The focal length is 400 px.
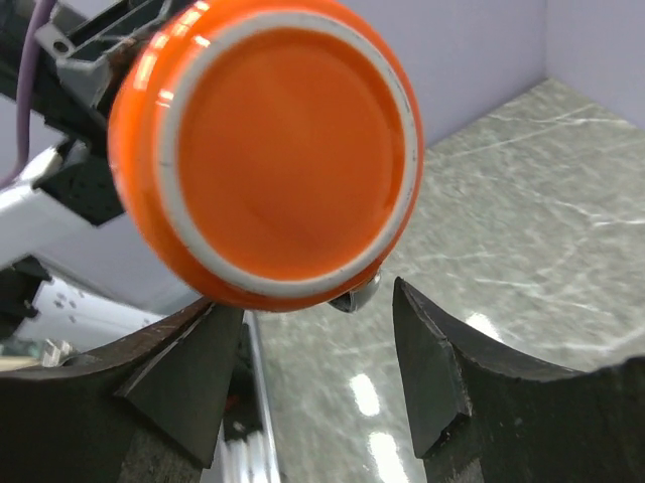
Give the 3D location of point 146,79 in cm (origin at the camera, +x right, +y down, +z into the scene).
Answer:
(-3.8, -3.3, 8.1)

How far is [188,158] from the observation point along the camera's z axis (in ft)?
0.281

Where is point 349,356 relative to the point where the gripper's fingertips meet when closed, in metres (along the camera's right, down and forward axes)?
(0.034, 0.162, 0.459)

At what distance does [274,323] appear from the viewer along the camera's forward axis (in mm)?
711

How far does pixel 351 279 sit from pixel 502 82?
79.9cm

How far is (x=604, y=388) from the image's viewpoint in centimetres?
3.7

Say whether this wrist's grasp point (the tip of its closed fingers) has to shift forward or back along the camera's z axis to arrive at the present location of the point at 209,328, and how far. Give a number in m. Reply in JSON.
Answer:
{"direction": "back", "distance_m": 0.042}

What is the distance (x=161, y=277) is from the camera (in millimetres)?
876

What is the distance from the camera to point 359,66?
0.098 metres

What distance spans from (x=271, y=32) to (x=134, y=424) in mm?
83

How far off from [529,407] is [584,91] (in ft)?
2.707

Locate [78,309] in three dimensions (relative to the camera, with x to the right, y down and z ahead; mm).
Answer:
(-304, 84, 471)

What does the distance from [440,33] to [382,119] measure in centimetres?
66.9

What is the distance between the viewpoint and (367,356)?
59.5 centimetres

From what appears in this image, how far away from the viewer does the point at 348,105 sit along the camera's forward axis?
10.0 centimetres

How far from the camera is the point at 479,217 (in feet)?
2.120

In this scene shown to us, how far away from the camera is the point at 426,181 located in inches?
29.28

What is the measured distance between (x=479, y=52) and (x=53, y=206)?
703 mm

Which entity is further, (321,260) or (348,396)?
(348,396)

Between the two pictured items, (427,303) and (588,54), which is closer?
(427,303)

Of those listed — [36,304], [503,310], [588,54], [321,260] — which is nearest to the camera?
[321,260]

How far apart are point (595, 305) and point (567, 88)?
1.443ft

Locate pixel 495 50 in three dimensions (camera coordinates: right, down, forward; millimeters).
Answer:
(301, -345, 716)

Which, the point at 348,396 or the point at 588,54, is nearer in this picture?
the point at 348,396

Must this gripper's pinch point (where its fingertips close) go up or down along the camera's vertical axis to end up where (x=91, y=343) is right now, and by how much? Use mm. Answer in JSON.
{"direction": "down", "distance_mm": 109}

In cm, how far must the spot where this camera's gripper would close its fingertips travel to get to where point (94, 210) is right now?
25.5

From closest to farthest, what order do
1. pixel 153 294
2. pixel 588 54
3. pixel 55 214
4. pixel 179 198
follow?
pixel 179 198 → pixel 55 214 → pixel 588 54 → pixel 153 294
